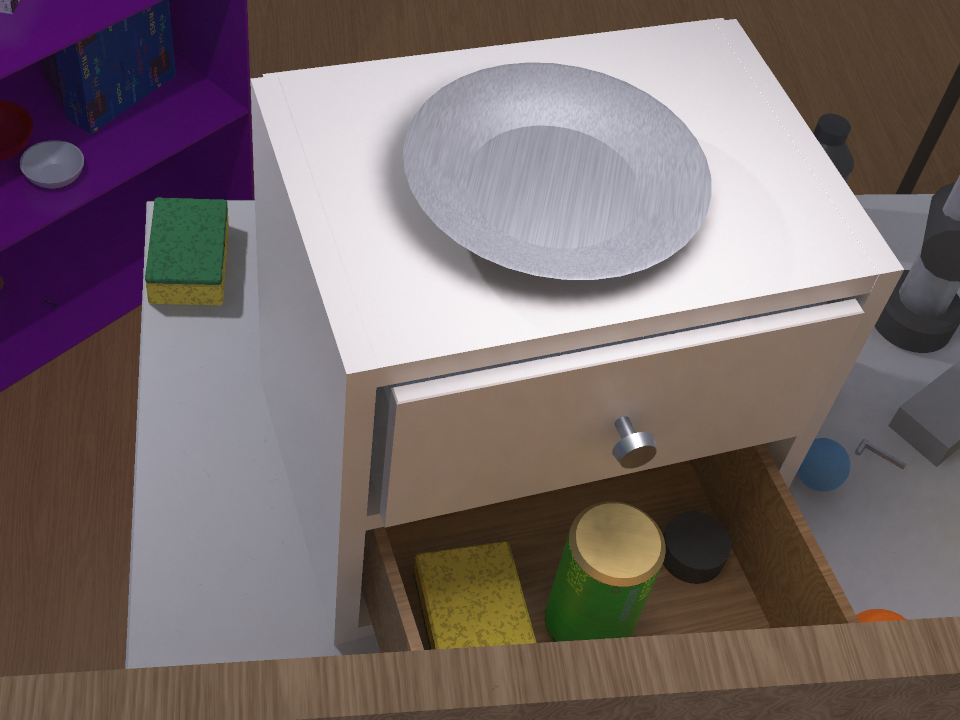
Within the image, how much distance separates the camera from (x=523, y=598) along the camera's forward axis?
0.966 meters

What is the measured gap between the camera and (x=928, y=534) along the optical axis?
109.6cm

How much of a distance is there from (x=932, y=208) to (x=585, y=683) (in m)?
0.850

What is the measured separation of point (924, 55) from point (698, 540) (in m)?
2.323

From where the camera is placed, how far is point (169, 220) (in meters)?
1.176

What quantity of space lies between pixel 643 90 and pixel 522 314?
0.735 ft

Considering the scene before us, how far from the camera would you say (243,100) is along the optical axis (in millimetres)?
2217

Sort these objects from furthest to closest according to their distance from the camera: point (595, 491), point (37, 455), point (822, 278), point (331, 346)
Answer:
point (37, 455) > point (595, 491) > point (822, 278) > point (331, 346)

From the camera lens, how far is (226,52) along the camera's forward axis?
2.172 meters

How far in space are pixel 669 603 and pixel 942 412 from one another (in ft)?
1.048

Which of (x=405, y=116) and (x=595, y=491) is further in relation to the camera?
(x=595, y=491)

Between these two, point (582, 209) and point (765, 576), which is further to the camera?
point (765, 576)

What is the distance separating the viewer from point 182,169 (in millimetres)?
2516

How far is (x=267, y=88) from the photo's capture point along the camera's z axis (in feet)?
2.821

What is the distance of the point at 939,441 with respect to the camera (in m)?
1.123

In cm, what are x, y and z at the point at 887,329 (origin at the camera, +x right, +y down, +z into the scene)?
(37.2, -2.8, 121.3)

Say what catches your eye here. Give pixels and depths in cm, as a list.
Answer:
- cap (695, 547): 101.3 cm
- sponge (187, 252): 115.5 cm

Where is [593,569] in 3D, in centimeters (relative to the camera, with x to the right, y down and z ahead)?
(7.5, 13.8, 87.8)
